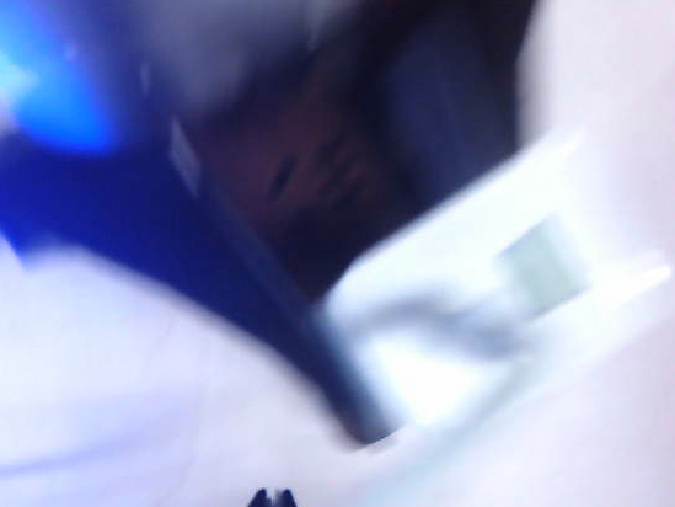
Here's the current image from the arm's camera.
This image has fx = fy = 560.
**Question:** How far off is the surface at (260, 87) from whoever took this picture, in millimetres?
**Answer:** 188 mm

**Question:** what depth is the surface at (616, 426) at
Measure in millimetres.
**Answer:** 192 mm

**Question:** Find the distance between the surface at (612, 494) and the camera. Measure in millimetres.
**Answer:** 190 mm

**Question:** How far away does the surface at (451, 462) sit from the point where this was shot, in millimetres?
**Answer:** 188 mm

